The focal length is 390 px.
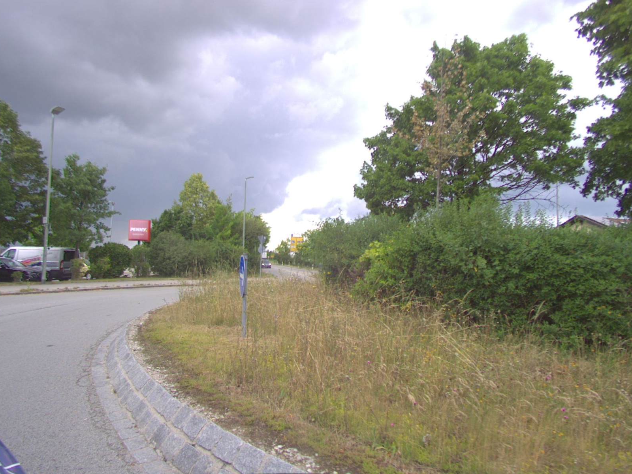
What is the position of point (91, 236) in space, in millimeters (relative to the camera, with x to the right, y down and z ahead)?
(-13055, -40, 22137)

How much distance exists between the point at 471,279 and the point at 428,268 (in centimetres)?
65

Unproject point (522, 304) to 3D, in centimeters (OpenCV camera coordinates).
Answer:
(256, 82, 506)

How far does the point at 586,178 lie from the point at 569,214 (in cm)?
892

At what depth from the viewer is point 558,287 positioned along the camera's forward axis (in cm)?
523

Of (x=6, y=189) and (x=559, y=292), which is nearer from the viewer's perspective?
(x=559, y=292)

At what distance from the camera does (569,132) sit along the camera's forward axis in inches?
445

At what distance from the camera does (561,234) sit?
488cm

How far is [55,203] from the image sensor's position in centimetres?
1995

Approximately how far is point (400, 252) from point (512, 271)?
5.67 feet

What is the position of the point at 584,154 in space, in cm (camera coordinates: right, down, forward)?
(764, -229, 1177)

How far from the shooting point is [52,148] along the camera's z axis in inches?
722

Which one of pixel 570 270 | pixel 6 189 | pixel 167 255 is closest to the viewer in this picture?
pixel 570 270

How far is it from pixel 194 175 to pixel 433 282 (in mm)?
33696

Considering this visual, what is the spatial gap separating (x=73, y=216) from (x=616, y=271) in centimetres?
2405

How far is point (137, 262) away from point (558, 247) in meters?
26.8

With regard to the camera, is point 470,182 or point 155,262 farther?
point 155,262

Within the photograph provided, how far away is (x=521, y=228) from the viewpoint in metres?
5.07

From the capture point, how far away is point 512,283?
497 centimetres

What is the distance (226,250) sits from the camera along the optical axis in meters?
29.7

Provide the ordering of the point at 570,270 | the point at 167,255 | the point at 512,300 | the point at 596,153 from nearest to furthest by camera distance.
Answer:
the point at 570,270
the point at 512,300
the point at 596,153
the point at 167,255

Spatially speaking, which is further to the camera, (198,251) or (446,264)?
(198,251)

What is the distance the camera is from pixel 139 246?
27.5 m
